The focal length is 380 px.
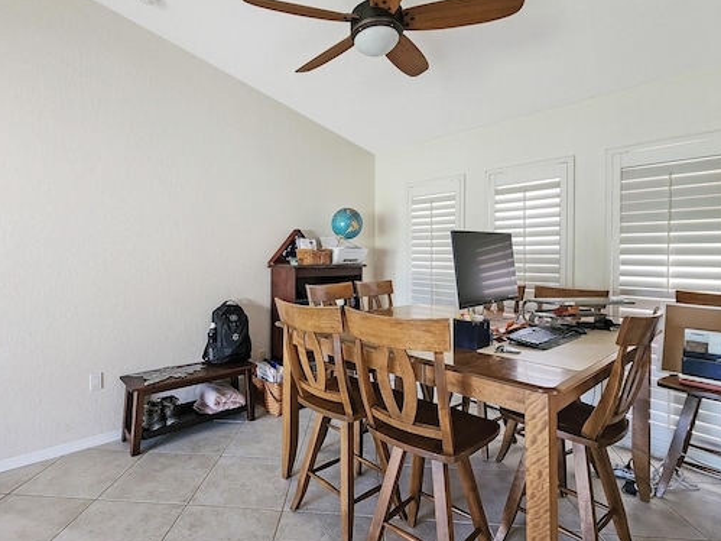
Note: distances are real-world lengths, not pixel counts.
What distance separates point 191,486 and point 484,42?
10.2ft

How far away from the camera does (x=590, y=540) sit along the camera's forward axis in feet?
4.55

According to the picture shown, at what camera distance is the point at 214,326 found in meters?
2.87

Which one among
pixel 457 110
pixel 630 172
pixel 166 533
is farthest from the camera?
pixel 457 110

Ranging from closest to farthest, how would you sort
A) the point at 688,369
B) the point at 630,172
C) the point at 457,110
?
the point at 688,369
the point at 630,172
the point at 457,110

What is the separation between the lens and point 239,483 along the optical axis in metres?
2.01

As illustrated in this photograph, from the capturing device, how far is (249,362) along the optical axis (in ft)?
9.51

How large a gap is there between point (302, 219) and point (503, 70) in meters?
1.98

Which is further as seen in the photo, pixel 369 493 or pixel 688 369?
pixel 688 369

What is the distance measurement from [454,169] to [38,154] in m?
3.16

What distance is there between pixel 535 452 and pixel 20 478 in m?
2.68

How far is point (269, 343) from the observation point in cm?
343

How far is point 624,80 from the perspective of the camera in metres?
2.70

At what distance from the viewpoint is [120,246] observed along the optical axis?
254 cm

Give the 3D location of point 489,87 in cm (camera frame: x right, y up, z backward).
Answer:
(91, 130, -294)

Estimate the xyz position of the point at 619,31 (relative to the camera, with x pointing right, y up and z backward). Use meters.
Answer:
(1.40, 1.30, -2.32)

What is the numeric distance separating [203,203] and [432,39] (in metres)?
1.96

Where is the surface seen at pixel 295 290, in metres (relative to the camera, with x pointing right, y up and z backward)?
(-0.57, -0.18, -3.21)

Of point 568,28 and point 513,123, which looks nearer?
point 568,28

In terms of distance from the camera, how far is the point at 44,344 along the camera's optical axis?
2218 millimetres

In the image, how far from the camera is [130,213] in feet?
8.51

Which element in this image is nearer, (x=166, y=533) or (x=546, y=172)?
(x=166, y=533)

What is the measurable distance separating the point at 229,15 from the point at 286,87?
0.80m
